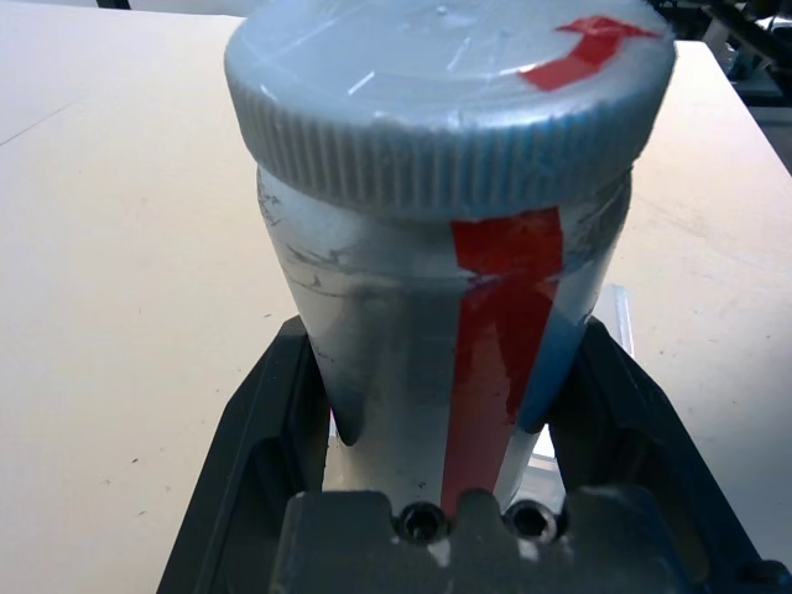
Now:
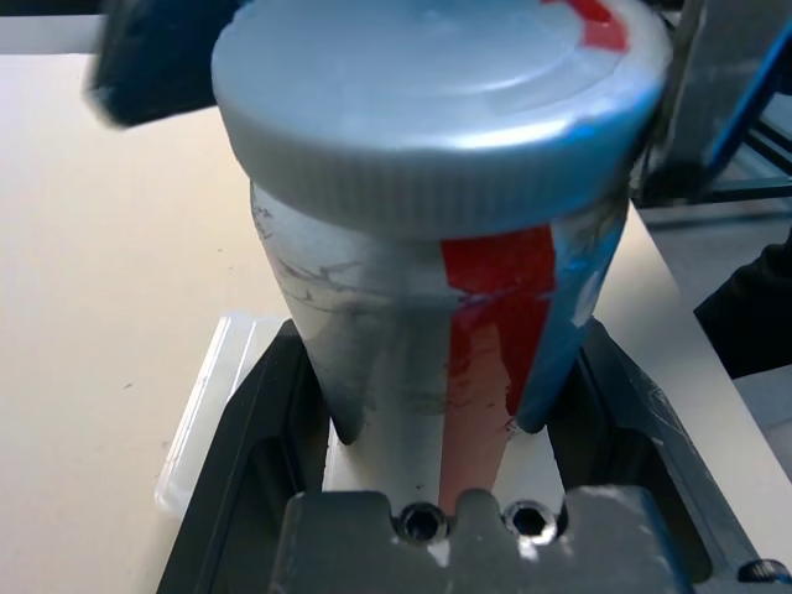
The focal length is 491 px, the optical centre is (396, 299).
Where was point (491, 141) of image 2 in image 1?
moved
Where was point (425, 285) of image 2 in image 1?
moved
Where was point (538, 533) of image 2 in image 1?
on the gripper
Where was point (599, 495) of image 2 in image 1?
on the gripper
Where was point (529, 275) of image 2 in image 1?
on the gripper
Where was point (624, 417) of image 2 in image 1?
on the gripper
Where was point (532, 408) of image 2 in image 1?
on the gripper
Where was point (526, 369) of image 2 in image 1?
on the gripper
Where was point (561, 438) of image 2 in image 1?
on the gripper
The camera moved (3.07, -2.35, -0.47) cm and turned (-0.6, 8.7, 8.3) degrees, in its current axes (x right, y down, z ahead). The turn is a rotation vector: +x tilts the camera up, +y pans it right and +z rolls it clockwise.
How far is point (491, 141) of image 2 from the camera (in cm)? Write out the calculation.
In image 1: it moved, so can't triangulate
Depth by eye ≈ 5.2 cm
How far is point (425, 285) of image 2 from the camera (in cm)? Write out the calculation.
In image 1: it moved, so can't triangulate
Depth by eye ≈ 6.3 cm
